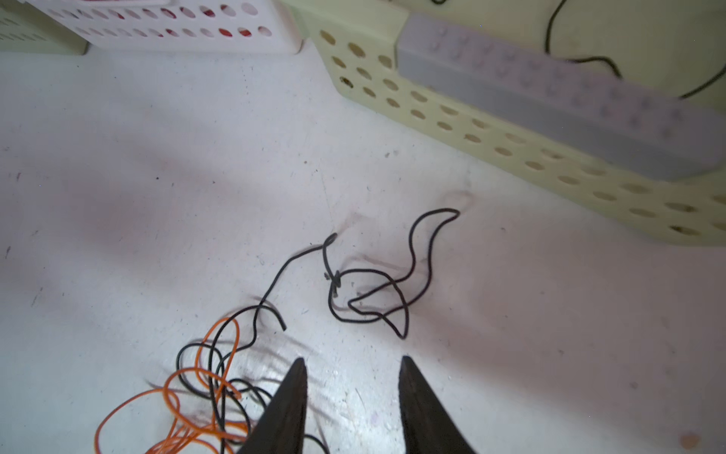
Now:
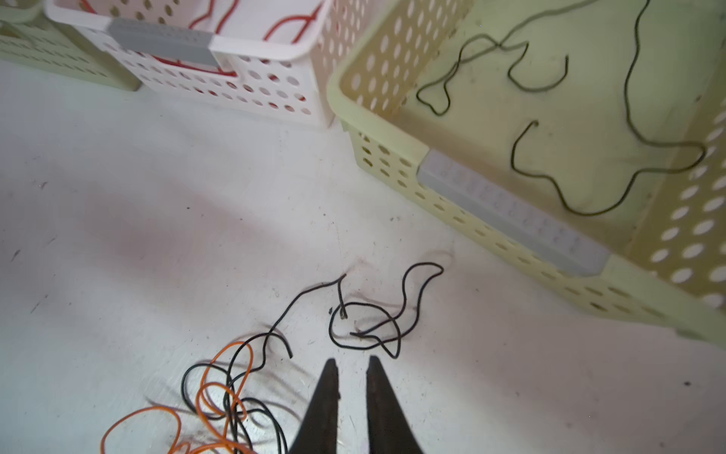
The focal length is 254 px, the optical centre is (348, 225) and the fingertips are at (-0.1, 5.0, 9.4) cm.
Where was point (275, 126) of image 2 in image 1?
[237, 64]
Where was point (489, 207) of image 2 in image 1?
[514, 87]
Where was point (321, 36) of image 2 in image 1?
out of view
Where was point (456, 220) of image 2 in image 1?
[469, 139]
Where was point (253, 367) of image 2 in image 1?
[241, 345]
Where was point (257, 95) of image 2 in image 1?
[201, 20]
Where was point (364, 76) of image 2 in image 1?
out of view
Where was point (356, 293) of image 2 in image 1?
[352, 253]
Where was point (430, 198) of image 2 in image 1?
[431, 115]
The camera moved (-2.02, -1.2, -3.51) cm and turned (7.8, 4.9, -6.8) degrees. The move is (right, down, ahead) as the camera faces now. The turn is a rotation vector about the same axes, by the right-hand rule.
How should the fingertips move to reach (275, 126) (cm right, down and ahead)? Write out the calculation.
Match in image 1: (237, 64)
Lens distortion: small
Corrected for the turn = (237, 64) rotated by (-7.8, -4.9, 6.8) degrees = (237, 92)
Parallax in x = 237 − 275 = -38 px
Pixels from centre = 237 − 348 = -111 px
Depth = (focal length × move right − pixels from centre × move ahead) ÷ parallax = (254 × (-2.02) − (-111) × (-3.51)) ÷ (-38) = (-513.08 − 389.61) ÷ (-38) = -902.69 ÷ (-38) = 23.8 cm
Right of the camera ≈ -6.9 cm
Down from the camera ≈ -8.7 cm
Offset = (right, down, depth) − fingertips = (-6.9, -8.7, 23.8) − (-0.1, 5.0, 9.4) = (-6.8, -13.7, 14.4) cm
Between the fingers? no
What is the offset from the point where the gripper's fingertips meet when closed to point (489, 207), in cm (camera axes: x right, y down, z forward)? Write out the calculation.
Match in image 1: (514, 87)
Lens distortion: small
Corrected for the turn = (514, 87) rotated by (-7.8, -4.9, 6.8) degrees = (488, 151)
Parallax in y = 151 − 207 = -56 px
Pixels from centre = 151 − 225 = -74 px
Depth = (focal length × move down − pixels from centre × move ahead) ÷ parallax = (254 × (-1.2) − (-74) × (-3.51)) ÷ (-56) = (-304.8 − 259.74) ÷ (-56) = -564.54 ÷ (-56) = 10.1 cm
Right of the camera = (x − centre x) × depth ÷ focal length = (489 − 348) × 10.1 ÷ 254 = 5.6 cm
Down from the camera = (y − centre y) × depth ÷ focal length = (207 − 225) × 10.1 ÷ 254 = -0.7 cm
Offset = (right, down, depth) − fingertips = (5.6, -0.7, 10.1) − (-0.1, 5.0, 9.4) = (5.7, -5.7, 0.7) cm
Between the fingers? no
